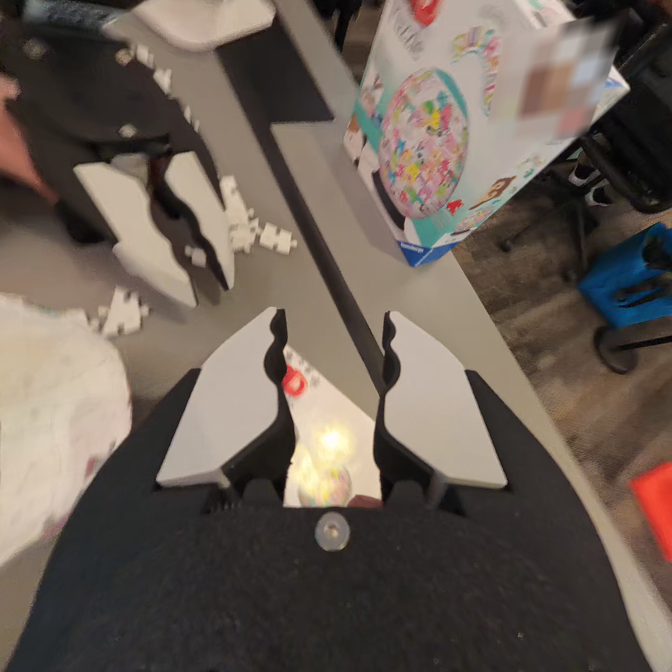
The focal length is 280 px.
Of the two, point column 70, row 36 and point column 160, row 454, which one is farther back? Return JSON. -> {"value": "point column 70, row 36"}
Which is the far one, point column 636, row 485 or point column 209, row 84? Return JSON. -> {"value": "point column 636, row 485"}
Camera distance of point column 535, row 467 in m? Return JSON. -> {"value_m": 0.064}
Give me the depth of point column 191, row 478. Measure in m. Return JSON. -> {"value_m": 0.061}
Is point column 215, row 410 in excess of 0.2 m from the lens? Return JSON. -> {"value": false}
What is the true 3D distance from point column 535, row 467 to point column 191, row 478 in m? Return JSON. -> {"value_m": 0.076}
